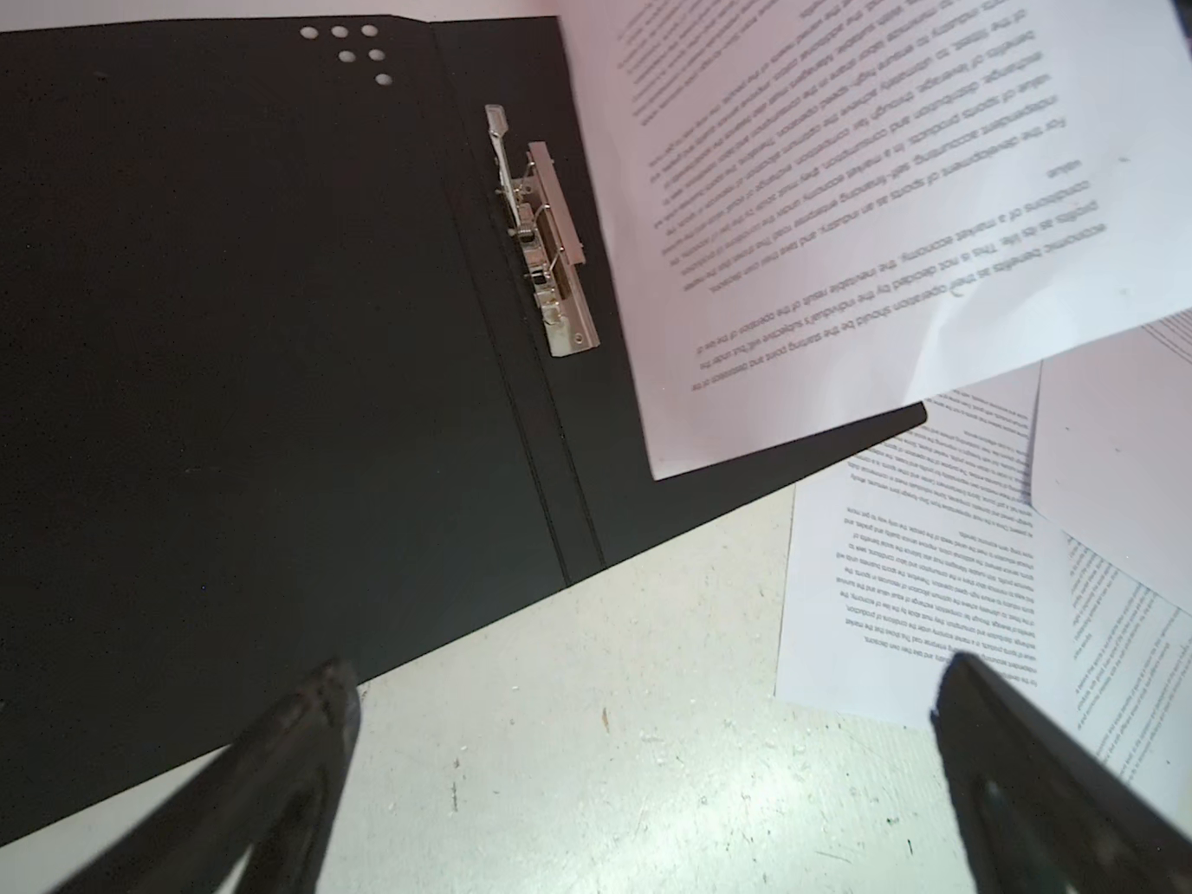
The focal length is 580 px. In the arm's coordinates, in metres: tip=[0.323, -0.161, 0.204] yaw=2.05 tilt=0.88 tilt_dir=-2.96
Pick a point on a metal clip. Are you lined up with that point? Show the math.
Metal clip: at (545, 242)
Spot straight below the gripper: (498, 635)
Error right in the picture ≈ 0.011 m
Error up in the picture ≈ 0.186 m
Picture right, in the arm's axes = (cos(yaw), sin(yaw)) = (cos(2.05), sin(2.05)) = (-0.461, 0.887)
Picture up, in the arm's axes = (-sin(yaw), cos(yaw)) = (-0.887, -0.461)
Move = error right · picture right + error up · picture up = 0.011 · (-0.461, 0.887) + 0.186 · (-0.887, -0.461) = (-0.170, -0.076) m
Target = tip + move = (0.323, -0.161) + (-0.170, -0.076) = (0.153, -0.237) m
Length of the move = √((-0.170)² + (-0.076)²) = 0.186 m
Lined up (within 0.02 m)? 0.186 ≥ 0.02, so no
